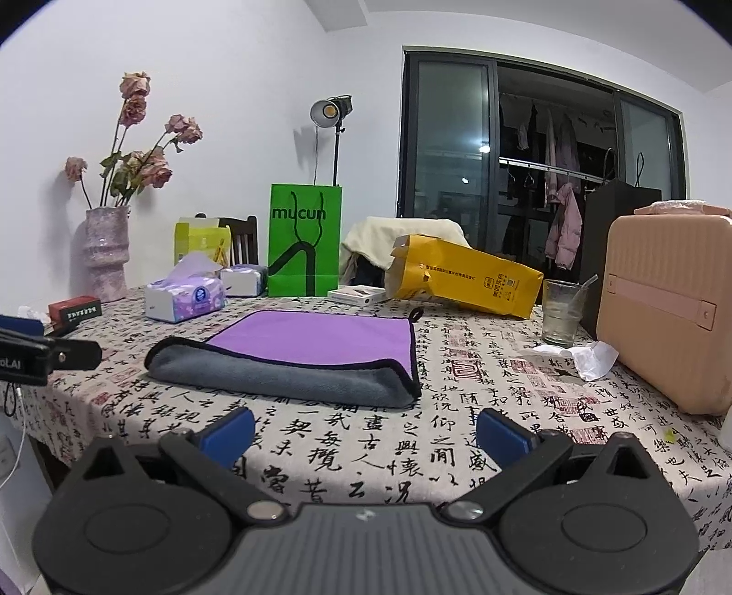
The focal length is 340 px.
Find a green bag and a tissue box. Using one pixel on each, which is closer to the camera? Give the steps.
Green bag: pixel (303, 213), depth ≈ 76.2 cm
Tissue box: pixel (179, 300), depth ≈ 52.3 cm
Compare the depths: 52.3 < 76.2
Closer: tissue box
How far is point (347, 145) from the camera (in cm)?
206.6
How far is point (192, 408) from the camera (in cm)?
27.7
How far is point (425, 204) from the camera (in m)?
2.264
